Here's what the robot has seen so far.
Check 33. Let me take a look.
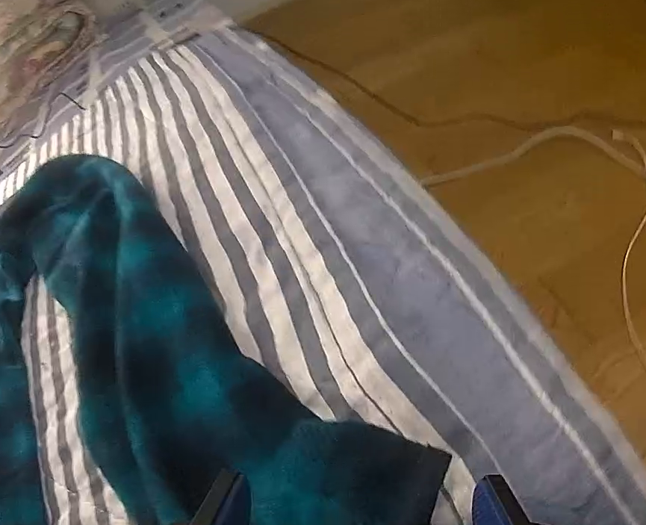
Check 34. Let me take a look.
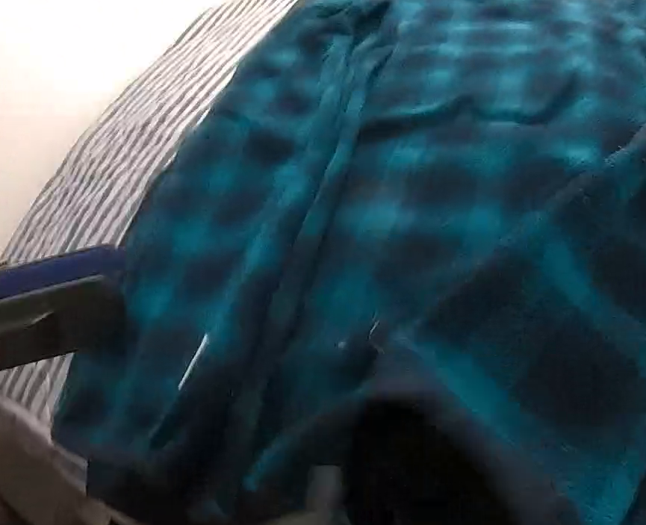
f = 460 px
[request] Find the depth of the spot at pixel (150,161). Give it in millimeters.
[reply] 455 mm
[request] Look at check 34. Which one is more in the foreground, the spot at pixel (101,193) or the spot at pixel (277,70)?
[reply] the spot at pixel (277,70)
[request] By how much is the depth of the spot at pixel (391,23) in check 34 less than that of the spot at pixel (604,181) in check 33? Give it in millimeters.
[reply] 260 mm
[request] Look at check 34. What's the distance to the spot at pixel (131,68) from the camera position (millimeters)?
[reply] 669 mm
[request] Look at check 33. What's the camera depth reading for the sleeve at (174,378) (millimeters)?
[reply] 214 mm
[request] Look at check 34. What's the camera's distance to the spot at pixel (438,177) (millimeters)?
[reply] 269 mm
